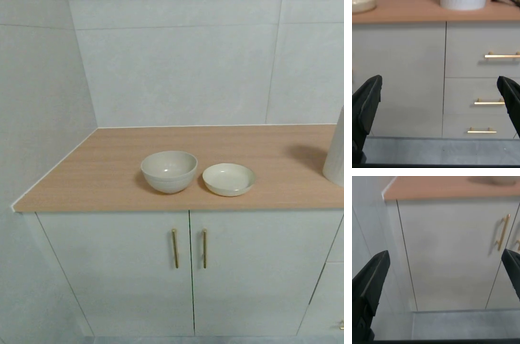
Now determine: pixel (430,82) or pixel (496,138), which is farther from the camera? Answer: pixel (496,138)
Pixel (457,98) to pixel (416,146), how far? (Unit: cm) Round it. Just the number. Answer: 47
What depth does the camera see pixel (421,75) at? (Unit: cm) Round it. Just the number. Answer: 53
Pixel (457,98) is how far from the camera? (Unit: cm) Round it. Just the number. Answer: 61
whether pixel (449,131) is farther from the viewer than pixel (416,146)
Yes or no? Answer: No.
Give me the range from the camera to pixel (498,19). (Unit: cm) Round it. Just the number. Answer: 39
